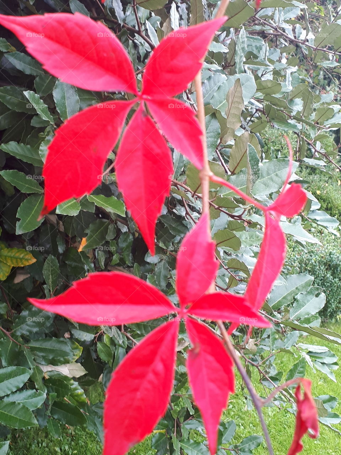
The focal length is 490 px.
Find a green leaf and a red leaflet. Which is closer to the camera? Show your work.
Green leaf: pixel (55, 351), depth ~ 59.4 cm
Red leaflet: pixel (144, 174), depth ~ 26.7 cm
Depths: 26.7 < 59.4
Closer: red leaflet
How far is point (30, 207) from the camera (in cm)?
52.9
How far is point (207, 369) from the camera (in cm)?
25.0
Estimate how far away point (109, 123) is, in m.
0.27
